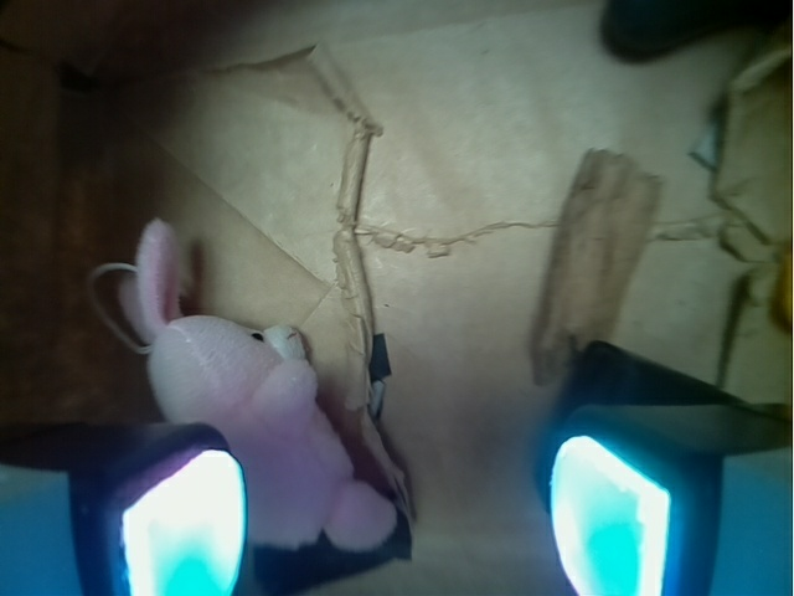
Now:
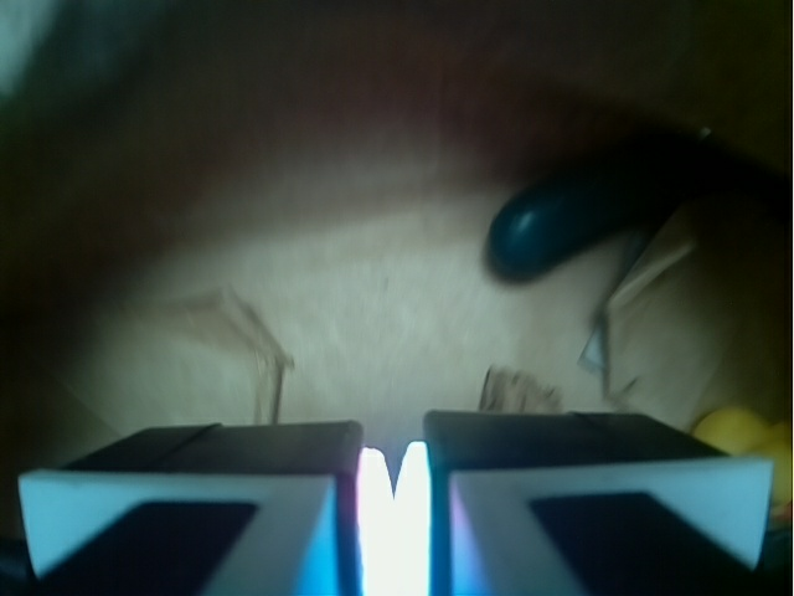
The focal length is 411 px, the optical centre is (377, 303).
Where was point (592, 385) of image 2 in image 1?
[699, 182]
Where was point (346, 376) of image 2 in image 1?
[434, 147]
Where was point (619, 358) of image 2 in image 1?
[731, 155]
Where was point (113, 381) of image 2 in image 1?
[207, 142]
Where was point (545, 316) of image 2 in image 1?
[659, 100]
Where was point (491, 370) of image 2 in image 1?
[591, 151]
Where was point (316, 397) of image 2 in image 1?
[402, 166]
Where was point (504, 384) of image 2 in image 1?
[603, 162]
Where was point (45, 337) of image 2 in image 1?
[143, 99]
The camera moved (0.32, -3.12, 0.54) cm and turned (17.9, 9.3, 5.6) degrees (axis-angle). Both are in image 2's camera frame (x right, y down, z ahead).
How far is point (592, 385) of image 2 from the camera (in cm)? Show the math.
Same point in image 1: (699, 182)
Lens distortion: too large to triangulate
Depth: about 12.7 cm
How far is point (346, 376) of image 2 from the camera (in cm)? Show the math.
Same point in image 1: (434, 147)
Lens distortion: small
Corrected for the turn = (434, 147) rotated by (-17.9, -9.3, -5.6) degrees = (357, 282)
Shift in y = 282 - 376 = -94 px
Pixels from centre = 282 - 303 = -21 px
Depth = (focal length * move down - pixels from centre * move ahead) / shift = (411 * (-3.12) - (-21) * 0.54) / (-94) = (-1282.32 - (-11.34)) / (-94) = -1270.98 / (-94) = 13.5 cm
